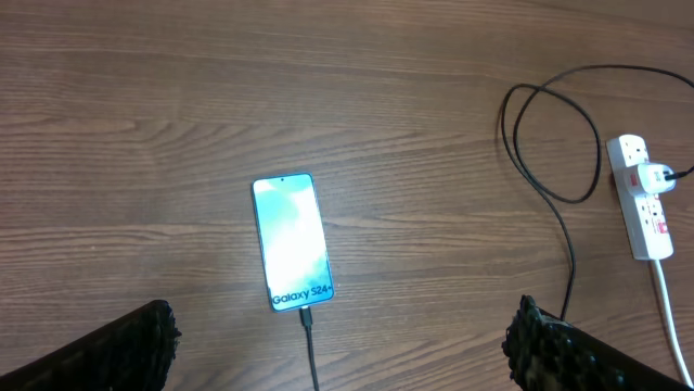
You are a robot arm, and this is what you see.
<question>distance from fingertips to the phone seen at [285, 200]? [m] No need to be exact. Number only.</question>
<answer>0.34</answer>
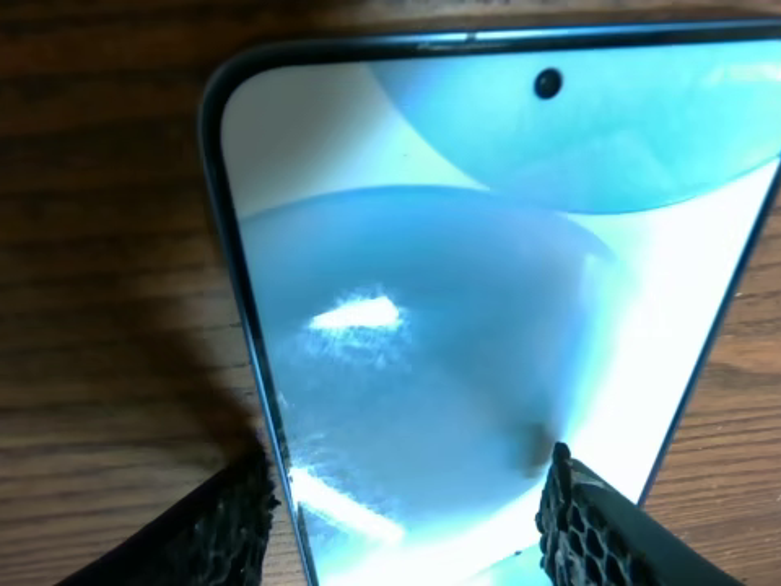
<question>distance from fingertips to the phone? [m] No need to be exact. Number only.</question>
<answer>0.06</answer>
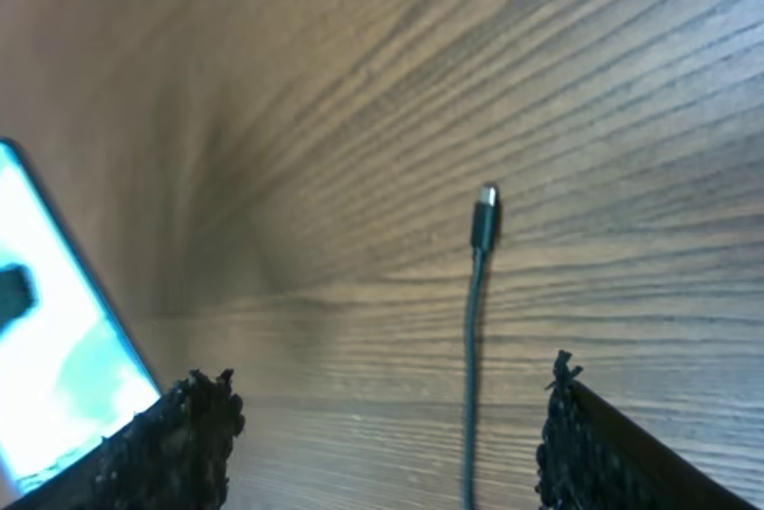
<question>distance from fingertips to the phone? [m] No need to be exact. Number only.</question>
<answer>0.20</answer>
